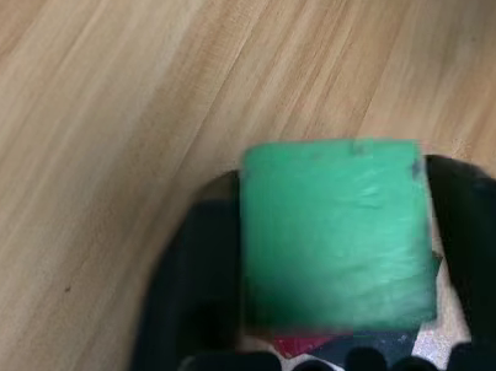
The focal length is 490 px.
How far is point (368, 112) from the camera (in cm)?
19.9
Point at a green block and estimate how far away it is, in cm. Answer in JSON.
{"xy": [339, 256], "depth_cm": 9.8}
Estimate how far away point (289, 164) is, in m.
0.10
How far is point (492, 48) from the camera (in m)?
0.21
